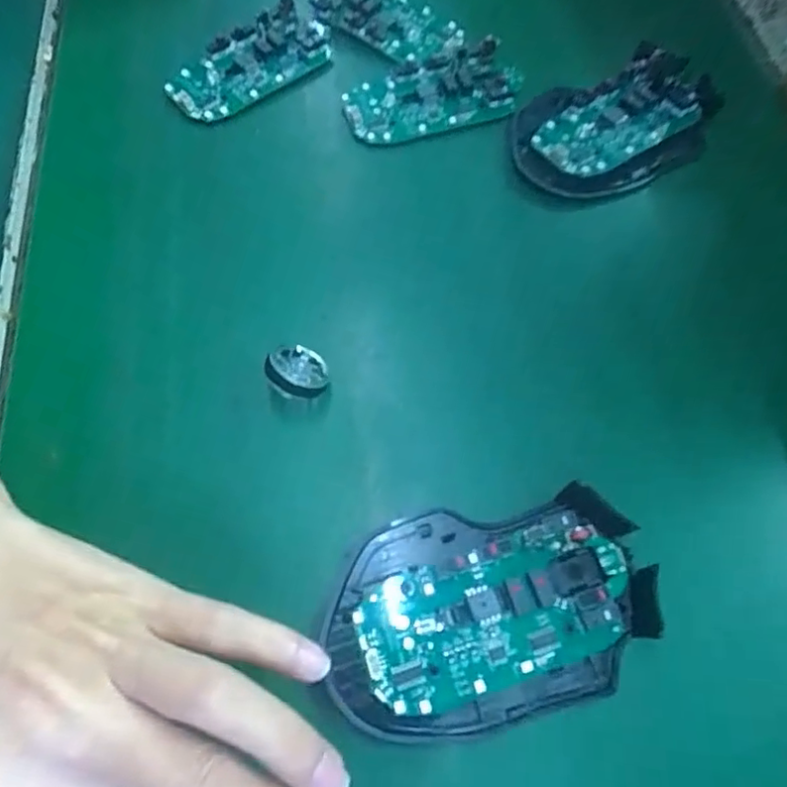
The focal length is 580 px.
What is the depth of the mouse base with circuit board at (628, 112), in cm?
29.8
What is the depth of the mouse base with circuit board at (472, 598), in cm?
20.3
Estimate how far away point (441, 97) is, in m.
0.298
